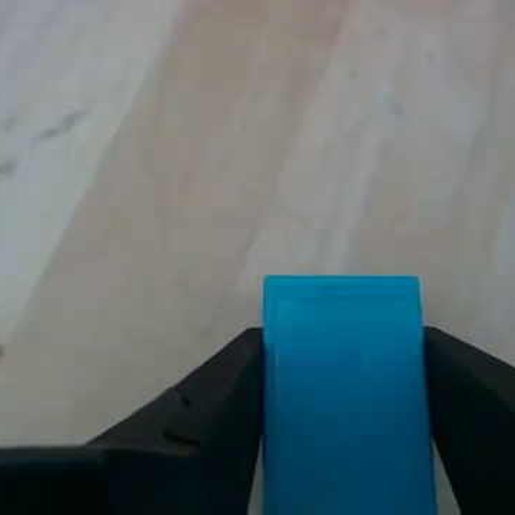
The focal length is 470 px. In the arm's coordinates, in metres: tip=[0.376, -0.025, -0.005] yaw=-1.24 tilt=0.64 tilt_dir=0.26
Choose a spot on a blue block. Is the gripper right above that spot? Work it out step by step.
Blue block: at (346, 441)
Where the gripper would land: (338, 343)
Offset right in the image ≈ -0.001 m
Offset up in the image ≈ -0.021 m
Image right, in the arm's axes = (cos(yaw), sin(yaw)) = (cos(-1.24), sin(-1.24)) = (0.325, -0.946)
Image up, in the arm's axes = (-sin(yaw), cos(yaw)) = (0.946, 0.325)
Move = offset right × image right + offset up × image up = -0.001 × (0.325, -0.946) + (-0.021) × (0.946, 0.325) = (-0.020, -0.006) m
Goal = tip + move = (0.376, -0.025) + (-0.020, -0.006) = (0.356, -0.031) m
Distance to move = √((-0.020)² + (-0.006)²) = 0.021 m
Lined up (within 0.02 m)? 0.021 ≥ 0.02, so no
